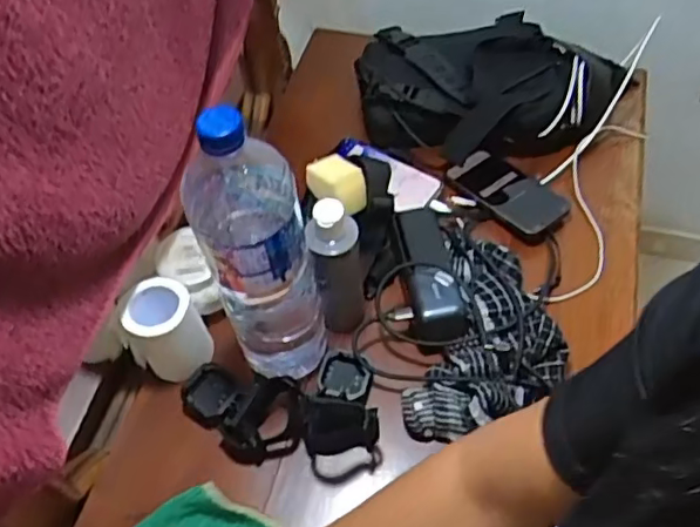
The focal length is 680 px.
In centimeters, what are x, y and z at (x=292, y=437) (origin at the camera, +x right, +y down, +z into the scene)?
(-5.5, 16.7, 65.4)

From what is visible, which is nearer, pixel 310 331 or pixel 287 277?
pixel 287 277

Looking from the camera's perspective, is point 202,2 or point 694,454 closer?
point 694,454

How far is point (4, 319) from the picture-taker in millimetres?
483

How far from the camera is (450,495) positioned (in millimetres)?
448

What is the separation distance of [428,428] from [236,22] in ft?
1.559

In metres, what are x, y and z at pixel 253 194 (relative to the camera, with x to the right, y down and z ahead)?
(-0.081, -0.058, 0.575)

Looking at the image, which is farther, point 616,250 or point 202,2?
point 616,250

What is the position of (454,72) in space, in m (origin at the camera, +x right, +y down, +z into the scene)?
(0.127, -0.233, 0.832)

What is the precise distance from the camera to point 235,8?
733mm

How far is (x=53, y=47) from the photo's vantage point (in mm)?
475

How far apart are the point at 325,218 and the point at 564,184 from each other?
35.9 centimetres

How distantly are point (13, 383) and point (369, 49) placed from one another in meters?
0.605

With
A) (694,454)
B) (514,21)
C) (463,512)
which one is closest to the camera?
(694,454)

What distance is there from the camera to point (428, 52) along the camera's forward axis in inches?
33.75

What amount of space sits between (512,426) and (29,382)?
34.0 cm

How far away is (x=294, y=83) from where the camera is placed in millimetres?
978

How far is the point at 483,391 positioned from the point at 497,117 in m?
0.333

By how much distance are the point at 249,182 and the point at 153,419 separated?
0.299 m

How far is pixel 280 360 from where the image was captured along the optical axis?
2.203ft

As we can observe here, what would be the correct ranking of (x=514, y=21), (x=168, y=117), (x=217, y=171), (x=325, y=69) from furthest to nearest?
(x=325, y=69) > (x=514, y=21) > (x=168, y=117) > (x=217, y=171)

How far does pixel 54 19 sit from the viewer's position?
0.475m

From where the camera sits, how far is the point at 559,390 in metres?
0.374
